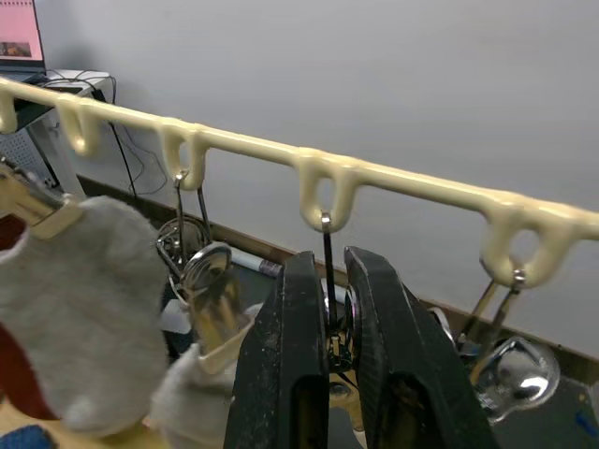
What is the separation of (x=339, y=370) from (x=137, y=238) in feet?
0.456

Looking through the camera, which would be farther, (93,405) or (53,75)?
(53,75)

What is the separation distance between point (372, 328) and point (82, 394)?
0.655 ft

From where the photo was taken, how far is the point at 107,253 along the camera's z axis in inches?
7.16

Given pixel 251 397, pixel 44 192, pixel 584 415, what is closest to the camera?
pixel 251 397

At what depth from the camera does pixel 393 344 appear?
0.064 m

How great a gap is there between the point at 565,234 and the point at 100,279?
19.7 centimetres

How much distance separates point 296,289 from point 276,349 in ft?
0.049

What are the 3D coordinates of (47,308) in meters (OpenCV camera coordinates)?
(-0.129, 0.044, 0.184)

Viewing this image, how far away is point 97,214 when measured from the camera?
0.173 m

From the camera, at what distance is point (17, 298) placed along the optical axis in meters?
0.170

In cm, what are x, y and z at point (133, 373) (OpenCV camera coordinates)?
(-9.7, 8.9, 21.2)

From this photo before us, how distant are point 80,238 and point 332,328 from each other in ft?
0.470

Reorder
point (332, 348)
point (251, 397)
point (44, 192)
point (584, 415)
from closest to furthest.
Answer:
1. point (251, 397)
2. point (332, 348)
3. point (44, 192)
4. point (584, 415)

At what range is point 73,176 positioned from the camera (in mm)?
993

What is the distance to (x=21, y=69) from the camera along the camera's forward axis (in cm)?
99.1

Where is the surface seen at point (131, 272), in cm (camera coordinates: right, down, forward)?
(-8.8, 2.6, 19.0)

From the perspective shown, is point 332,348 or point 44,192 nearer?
point 332,348

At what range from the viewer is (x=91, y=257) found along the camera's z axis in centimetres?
18.0

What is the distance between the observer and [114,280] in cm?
18.9

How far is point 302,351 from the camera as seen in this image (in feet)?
0.205

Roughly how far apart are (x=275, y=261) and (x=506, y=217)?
45.44 inches

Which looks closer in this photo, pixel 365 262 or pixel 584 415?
pixel 365 262
